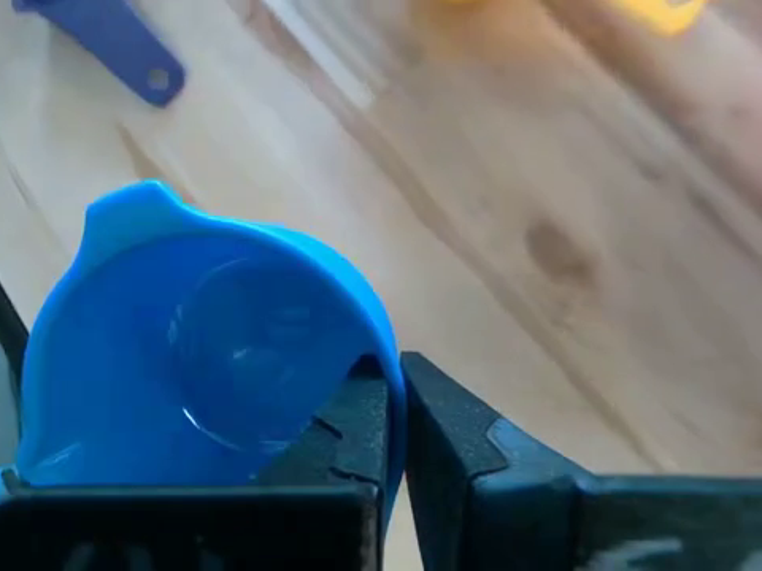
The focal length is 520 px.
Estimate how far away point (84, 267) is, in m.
0.098
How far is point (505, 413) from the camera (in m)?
0.223
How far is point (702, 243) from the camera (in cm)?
20.3
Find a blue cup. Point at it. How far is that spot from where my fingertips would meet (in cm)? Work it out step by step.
Where the fingertips would meet: pixel (395, 374), depth ~ 10.9 cm
Blue cup: pixel (210, 322), depth ~ 13.0 cm
Ahead = object depth - fingertip depth = 13.0 - 10.9 = 2.1 cm
Right of the fingertips ~ -4.4 cm
Down from the fingertips ~ -0.9 cm
Distance = sqrt(ahead**2 + right**2 + down**2) = sqrt(2.1**2 + (-4.4)**2 + (-0.9)**2) = 5.0 cm
